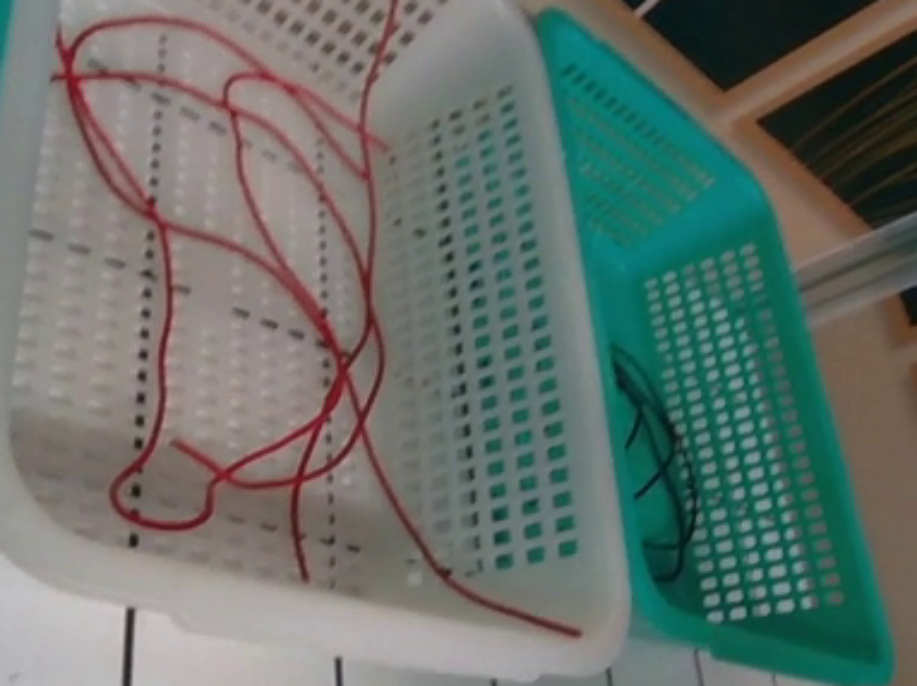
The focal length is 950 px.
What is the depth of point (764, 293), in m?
0.635
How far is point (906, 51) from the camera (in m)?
0.623
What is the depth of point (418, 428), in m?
0.453
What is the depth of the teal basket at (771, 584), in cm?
52.3
